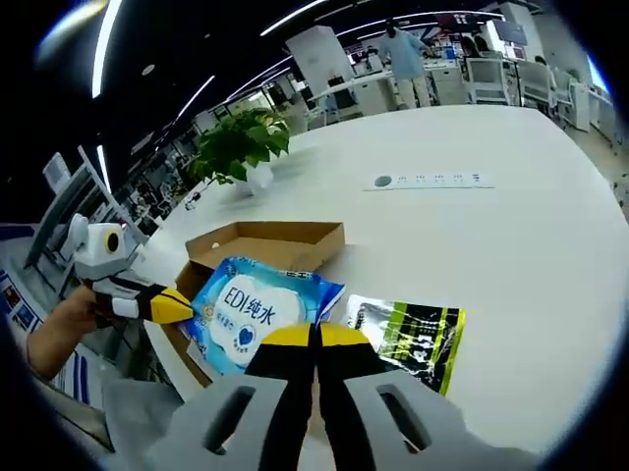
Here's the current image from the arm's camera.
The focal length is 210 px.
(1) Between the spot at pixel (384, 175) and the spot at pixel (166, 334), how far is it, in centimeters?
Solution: 56.1 cm
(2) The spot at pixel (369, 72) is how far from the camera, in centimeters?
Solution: 387.9 cm
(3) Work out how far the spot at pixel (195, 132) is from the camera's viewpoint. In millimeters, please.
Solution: 5098 mm
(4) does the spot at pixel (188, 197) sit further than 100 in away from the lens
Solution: No
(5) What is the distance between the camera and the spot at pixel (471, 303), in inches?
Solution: 7.5 in
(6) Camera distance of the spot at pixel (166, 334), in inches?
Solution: 10.2 in
